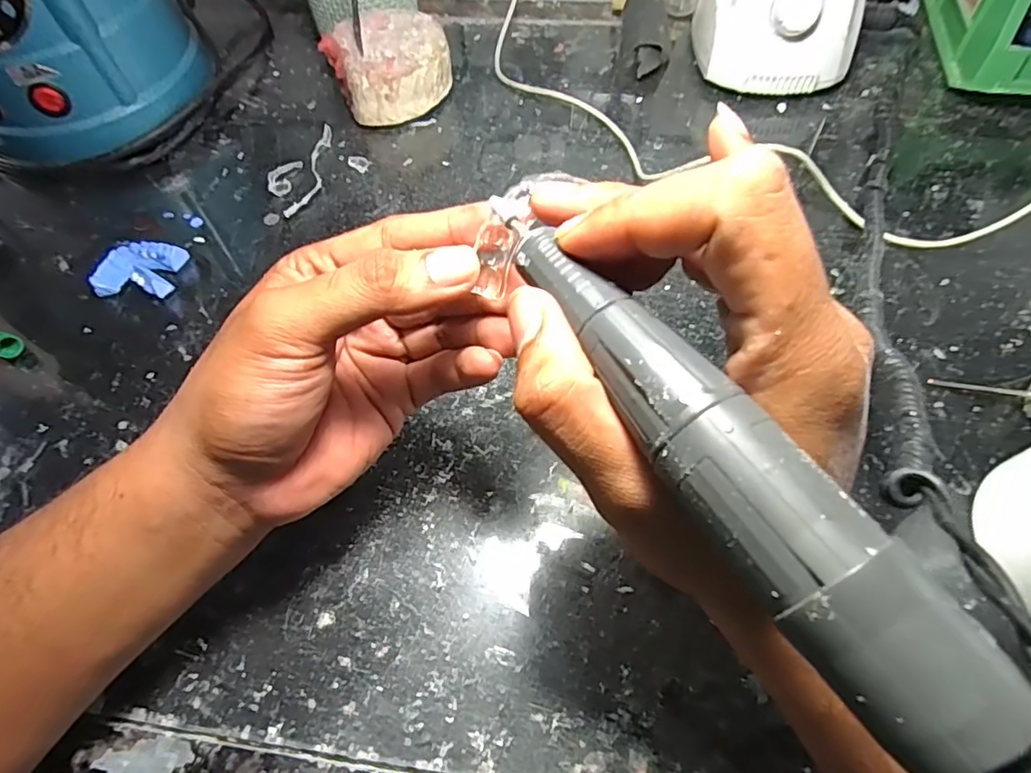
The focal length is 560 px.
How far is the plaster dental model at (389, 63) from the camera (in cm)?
42.6
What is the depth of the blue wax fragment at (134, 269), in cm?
35.6
